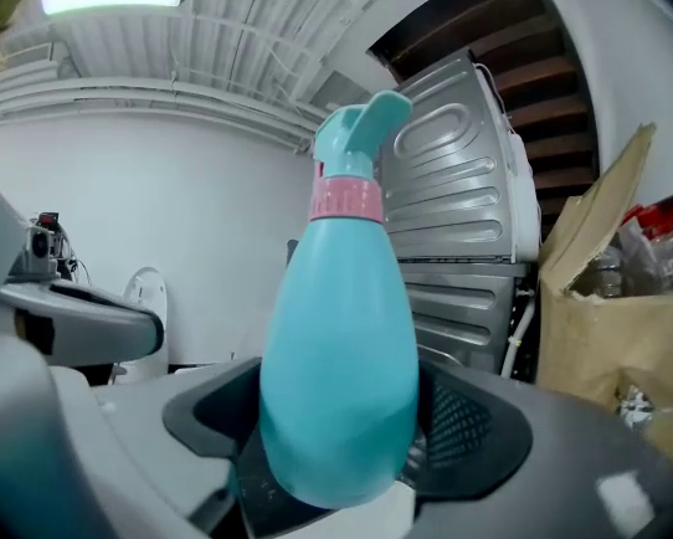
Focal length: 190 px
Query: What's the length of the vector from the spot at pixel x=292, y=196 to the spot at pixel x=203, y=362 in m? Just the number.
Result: 1.93
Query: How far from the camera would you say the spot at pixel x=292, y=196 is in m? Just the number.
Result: 1.98
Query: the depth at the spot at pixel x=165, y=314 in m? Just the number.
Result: 1.24
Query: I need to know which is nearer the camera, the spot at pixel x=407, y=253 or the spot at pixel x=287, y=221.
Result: spot at pixel x=407, y=253
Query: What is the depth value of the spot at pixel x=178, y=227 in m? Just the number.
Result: 1.37
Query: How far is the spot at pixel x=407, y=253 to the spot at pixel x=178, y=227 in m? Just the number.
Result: 1.85
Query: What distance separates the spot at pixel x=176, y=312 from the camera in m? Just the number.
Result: 1.35
